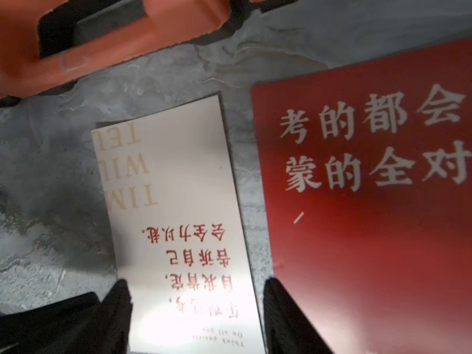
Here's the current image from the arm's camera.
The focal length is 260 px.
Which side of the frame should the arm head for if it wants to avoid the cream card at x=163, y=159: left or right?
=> Right.
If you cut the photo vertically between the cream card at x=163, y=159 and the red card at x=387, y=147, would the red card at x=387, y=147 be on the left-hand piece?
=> No.
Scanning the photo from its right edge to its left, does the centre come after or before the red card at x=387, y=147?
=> After.
